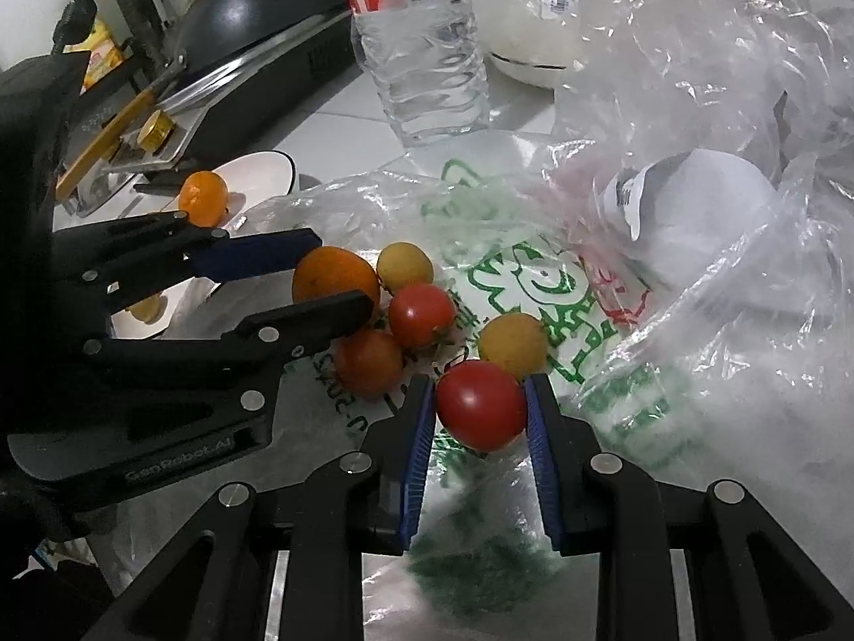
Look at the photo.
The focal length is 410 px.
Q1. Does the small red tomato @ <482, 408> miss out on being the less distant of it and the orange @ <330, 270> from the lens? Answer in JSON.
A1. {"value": "no"}

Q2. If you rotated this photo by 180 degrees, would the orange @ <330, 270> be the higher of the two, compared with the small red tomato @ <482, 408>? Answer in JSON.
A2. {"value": "no"}

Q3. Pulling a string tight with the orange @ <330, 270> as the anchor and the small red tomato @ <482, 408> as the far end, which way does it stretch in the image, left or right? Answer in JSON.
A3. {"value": "right"}

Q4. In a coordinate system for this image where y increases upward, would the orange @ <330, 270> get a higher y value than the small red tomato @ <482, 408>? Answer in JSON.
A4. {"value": "yes"}

